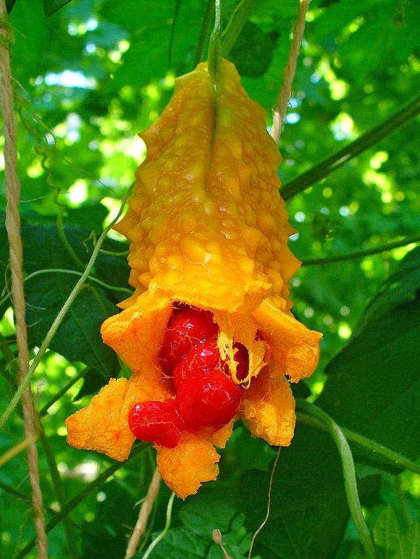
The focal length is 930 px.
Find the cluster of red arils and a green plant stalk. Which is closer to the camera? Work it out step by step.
Cluster of red arils: pixel (191, 382), depth ≈ 21.2 cm
Green plant stalk: pixel (346, 472), depth ≈ 23.7 cm
Depths: 21.2 < 23.7
Answer: cluster of red arils
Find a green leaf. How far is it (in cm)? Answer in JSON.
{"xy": [57, 291], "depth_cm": 27.0}
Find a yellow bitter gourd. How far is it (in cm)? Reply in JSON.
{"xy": [204, 267], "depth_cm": 21.3}
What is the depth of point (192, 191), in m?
0.22
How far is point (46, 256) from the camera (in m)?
0.28
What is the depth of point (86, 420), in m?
0.21
